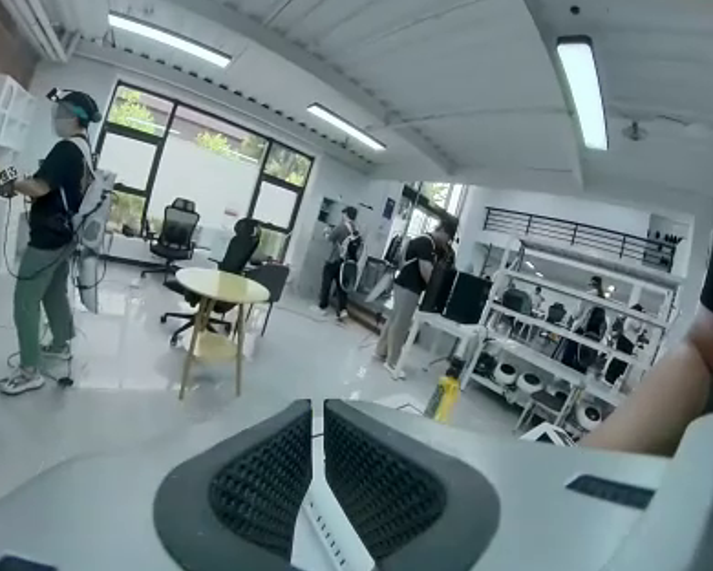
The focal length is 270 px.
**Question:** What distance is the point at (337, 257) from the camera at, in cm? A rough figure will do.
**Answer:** about 454 cm

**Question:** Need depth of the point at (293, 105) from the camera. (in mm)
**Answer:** about 3625 mm

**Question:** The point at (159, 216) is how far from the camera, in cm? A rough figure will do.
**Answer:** about 360 cm

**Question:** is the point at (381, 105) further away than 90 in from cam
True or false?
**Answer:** true

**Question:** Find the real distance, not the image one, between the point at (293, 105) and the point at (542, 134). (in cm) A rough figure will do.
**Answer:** about 339 cm

